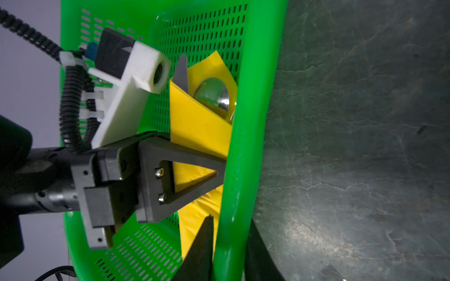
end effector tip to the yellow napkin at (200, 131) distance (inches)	3
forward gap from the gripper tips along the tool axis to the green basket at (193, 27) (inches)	7
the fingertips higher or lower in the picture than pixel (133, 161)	lower
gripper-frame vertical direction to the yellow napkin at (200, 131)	up
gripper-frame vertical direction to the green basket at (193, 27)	up
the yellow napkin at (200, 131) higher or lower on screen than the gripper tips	higher
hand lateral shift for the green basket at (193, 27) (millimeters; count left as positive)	41
